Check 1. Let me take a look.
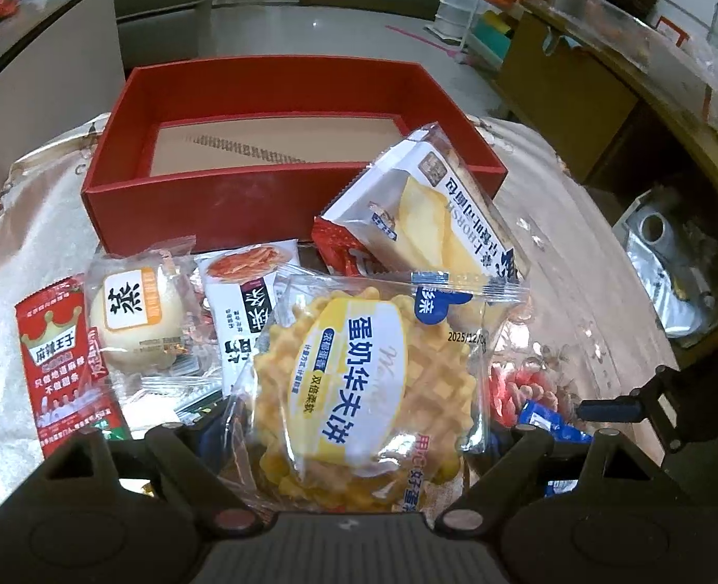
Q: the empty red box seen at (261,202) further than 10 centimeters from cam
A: yes
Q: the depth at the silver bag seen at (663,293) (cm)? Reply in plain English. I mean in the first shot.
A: In camera coordinates, the silver bag seen at (663,293) has a depth of 47.8 centimeters.
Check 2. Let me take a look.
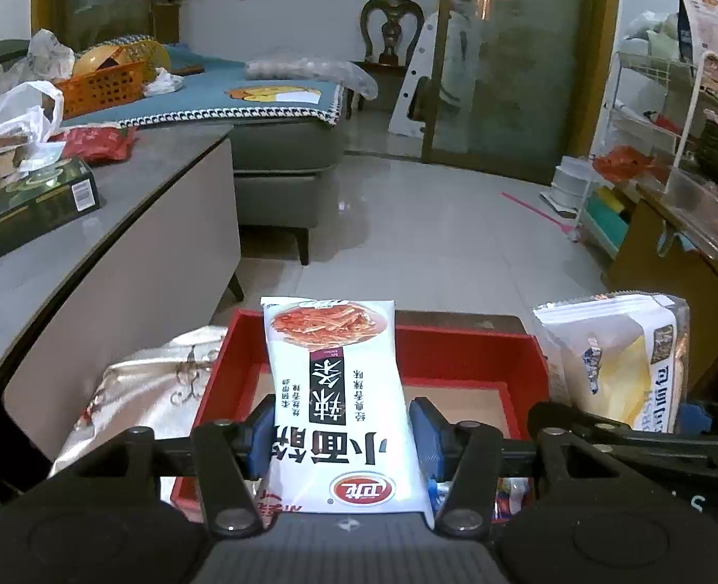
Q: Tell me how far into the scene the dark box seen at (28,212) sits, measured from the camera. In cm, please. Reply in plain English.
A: Looking through the camera, the dark box seen at (28,212) is about 28.7 centimeters away.
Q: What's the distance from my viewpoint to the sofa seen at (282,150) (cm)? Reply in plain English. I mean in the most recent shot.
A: The camera depth at the sofa seen at (282,150) is 76.1 centimeters.
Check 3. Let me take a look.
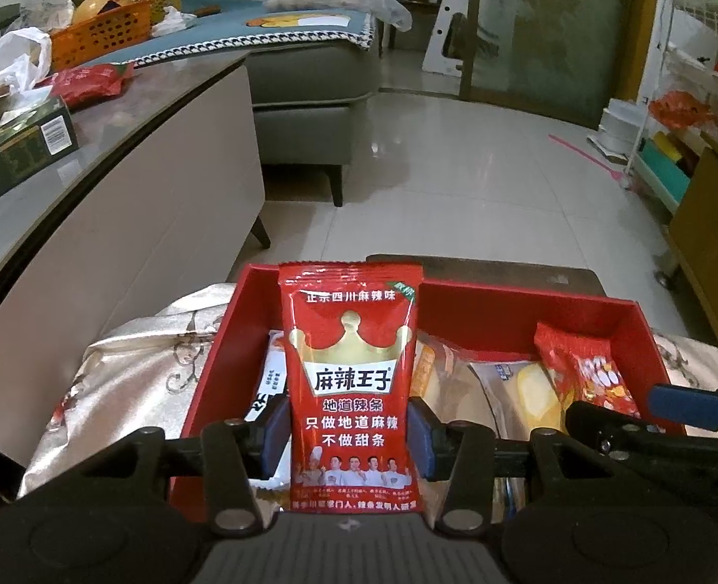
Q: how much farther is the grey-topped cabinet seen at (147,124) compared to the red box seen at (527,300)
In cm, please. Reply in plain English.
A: Compared with the red box seen at (527,300), the grey-topped cabinet seen at (147,124) is farther from the lens by 7.0 centimeters.
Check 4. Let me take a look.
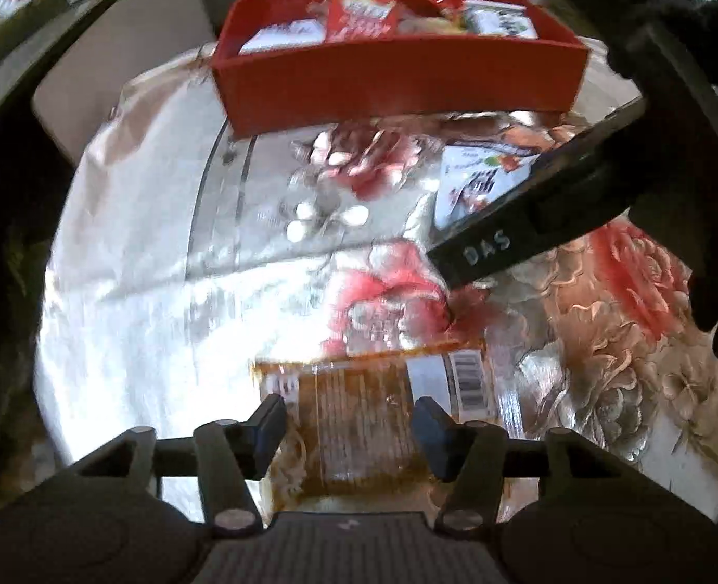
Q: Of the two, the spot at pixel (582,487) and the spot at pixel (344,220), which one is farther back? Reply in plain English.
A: Seen from the camera, of the spot at pixel (582,487) and the spot at pixel (344,220) the further one is the spot at pixel (344,220).
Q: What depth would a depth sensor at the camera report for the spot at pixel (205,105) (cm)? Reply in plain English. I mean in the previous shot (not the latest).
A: The spot at pixel (205,105) appears at a camera distance of 41.3 centimeters.
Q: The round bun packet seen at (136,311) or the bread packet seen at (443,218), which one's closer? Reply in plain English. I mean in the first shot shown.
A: In the comparison between the bread packet seen at (443,218) and the round bun packet seen at (136,311), the closer to the camera is the round bun packet.
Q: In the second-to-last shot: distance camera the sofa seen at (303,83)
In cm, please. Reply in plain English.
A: The sofa seen at (303,83) appears at a camera distance of 63.1 centimeters.
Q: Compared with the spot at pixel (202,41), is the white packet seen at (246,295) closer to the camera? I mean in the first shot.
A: yes
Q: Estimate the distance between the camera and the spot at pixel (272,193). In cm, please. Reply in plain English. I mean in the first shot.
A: The spot at pixel (272,193) lies at roughly 22.2 centimeters from the camera.
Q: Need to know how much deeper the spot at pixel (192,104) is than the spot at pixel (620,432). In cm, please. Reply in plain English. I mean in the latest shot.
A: The depth gap between the spot at pixel (620,432) and the farther spot at pixel (192,104) is 13.3 centimeters.
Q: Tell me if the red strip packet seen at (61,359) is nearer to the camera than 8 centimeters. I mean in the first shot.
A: no
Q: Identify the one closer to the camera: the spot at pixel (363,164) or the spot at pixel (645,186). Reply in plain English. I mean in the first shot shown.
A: Of the spot at pixel (363,164) and the spot at pixel (645,186), the one in front from the camera's view is the spot at pixel (363,164).
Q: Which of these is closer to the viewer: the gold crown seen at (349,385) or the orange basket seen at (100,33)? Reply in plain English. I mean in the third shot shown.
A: Between the gold crown seen at (349,385) and the orange basket seen at (100,33), the one closer to the camera is the gold crown.
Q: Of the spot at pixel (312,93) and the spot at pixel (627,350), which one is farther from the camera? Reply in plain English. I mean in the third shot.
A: In terms of distance to the camera, between the spot at pixel (627,350) and the spot at pixel (312,93) the larger belongs to the spot at pixel (312,93).
